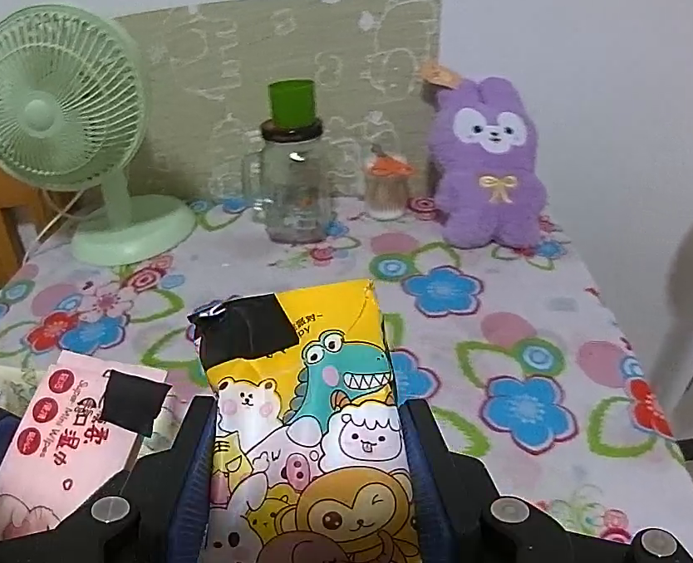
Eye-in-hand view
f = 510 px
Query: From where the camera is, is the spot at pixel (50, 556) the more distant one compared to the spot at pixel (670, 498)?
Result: no
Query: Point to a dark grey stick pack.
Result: I don't see a dark grey stick pack.
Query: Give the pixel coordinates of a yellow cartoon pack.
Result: (306, 446)
